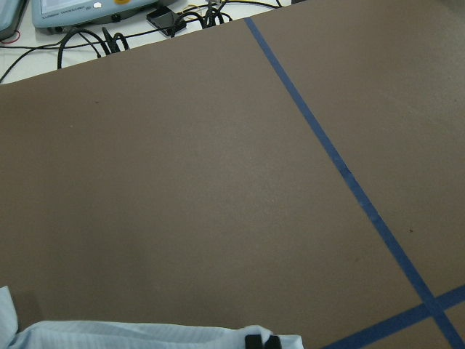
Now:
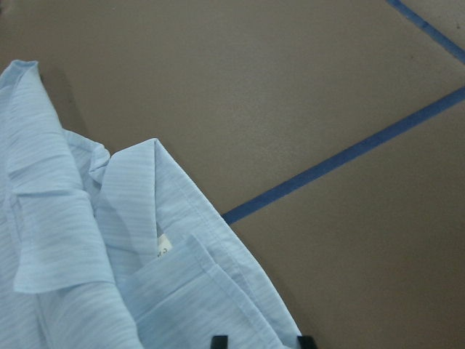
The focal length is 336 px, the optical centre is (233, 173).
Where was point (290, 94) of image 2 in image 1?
[224, 281]
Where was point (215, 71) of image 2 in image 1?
[154, 232]
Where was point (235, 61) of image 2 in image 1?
[177, 223]
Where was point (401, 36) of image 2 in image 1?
[351, 229]
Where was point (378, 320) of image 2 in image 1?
out of view
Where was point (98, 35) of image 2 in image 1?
[48, 158]
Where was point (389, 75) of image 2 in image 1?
[330, 278]
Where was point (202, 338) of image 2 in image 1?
out of view
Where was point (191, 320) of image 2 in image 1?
out of view
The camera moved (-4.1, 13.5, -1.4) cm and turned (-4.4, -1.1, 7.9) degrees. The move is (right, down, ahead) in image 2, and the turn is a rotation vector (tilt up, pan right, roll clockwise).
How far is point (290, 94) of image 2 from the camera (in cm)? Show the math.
Match in image 1: (224, 281)
Lens distortion: small
With the camera's turn undone = (224, 281) rotated by (4.4, 1.1, -7.9) degrees = (243, 253)
Shift in y = 253 - 94 = 159 px
Pixels from centre = 253 - 173 = 80 px
Depth = (focal length * move down - pixels from centre * move ahead) / shift = (336 * 13.5 - 80 * (-1.4)) / 159 = (4536 - (-112)) / 159 = 4648 / 159 = 29.2 cm
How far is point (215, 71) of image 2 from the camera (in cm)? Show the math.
Match in image 1: (154, 232)
Lens distortion: small
With the camera's turn undone = (154, 232) rotated by (4.4, 1.1, -7.9) degrees = (169, 215)
Shift in y = 215 - 71 = 144 px
Pixels from centre = 215 - 173 = 42 px
Depth = (focal length * move down - pixels from centre * move ahead) / shift = (336 * 13.5 - 42 * (-1.4)) / 144 = (4536 - (-58.8)) / 144 = 4594.8 / 144 = 31.9 cm
